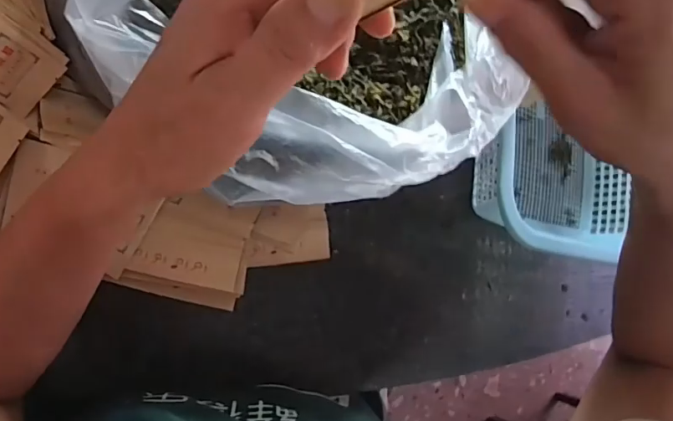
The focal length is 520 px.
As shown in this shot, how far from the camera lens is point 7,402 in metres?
0.25

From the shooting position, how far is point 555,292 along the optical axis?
1.770ft

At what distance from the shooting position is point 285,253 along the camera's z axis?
0.41 meters

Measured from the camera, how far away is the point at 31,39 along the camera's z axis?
26.6cm

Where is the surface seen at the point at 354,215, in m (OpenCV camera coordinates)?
(0.016, 0.005, 0.442)

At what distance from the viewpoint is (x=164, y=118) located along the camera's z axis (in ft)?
0.54

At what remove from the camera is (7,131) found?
0.947 ft

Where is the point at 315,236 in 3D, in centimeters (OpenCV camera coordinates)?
(-1.6, 2.1, 41.4)

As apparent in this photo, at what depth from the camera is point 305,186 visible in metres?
0.27

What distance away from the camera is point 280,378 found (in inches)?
16.08

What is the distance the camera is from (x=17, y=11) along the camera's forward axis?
0.26 m

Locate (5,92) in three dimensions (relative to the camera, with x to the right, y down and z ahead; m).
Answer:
(-0.217, -0.072, 0.281)
